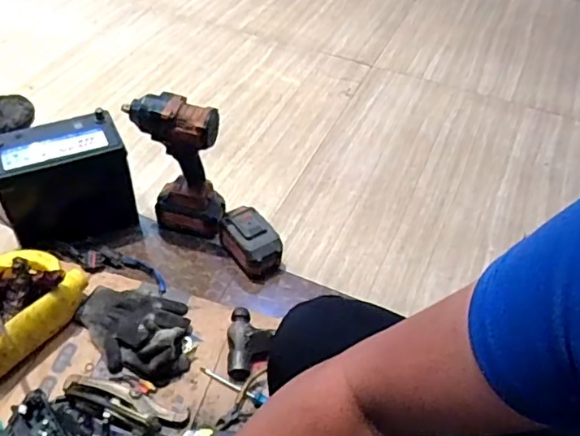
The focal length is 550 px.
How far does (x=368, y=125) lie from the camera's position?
1444 millimetres

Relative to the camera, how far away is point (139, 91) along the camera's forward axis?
1.447 m

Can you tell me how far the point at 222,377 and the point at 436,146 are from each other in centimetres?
82.5

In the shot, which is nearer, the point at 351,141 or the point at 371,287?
the point at 371,287

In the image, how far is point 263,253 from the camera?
3.304ft

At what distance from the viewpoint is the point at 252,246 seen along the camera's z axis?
3.283ft

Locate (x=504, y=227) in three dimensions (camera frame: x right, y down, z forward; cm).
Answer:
(44.6, 2.1, 118.5)

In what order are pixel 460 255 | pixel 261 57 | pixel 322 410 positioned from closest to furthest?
pixel 322 410
pixel 460 255
pixel 261 57

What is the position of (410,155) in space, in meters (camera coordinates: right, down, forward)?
(0.297, -0.153, 1.395)

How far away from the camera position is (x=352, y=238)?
3.730 ft

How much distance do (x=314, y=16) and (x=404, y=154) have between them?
0.747 meters

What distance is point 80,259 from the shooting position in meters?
1.019

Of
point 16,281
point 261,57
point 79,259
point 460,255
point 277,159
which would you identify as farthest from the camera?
point 261,57

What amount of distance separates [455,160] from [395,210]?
258 mm

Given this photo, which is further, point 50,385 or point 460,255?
point 460,255

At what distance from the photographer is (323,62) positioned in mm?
1603

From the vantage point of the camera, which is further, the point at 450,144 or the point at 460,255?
the point at 450,144

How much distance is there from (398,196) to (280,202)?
0.265 metres

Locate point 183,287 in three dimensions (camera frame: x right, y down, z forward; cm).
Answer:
(-19.8, 12.9, 100.7)

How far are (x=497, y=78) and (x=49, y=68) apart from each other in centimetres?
129.2

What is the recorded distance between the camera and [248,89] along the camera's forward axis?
1491 millimetres

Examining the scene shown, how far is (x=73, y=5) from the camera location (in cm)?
186.3

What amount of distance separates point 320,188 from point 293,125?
23.7 centimetres
